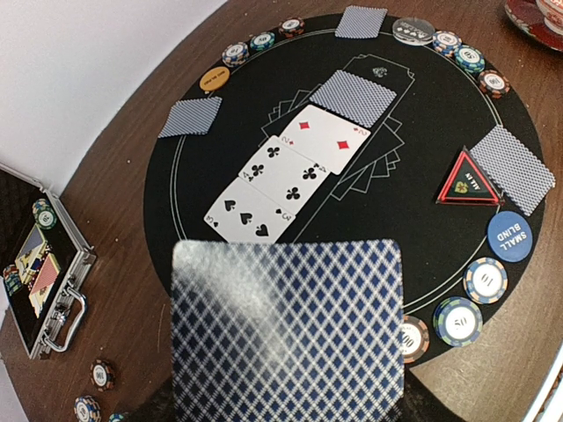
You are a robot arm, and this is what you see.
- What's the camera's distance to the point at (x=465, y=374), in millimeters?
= 196
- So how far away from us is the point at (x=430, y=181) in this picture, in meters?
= 0.260
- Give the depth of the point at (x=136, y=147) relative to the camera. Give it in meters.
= 0.398
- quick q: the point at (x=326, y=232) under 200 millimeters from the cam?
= No.
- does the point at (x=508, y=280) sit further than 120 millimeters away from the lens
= Yes.
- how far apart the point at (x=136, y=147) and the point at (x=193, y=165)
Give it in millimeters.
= 131
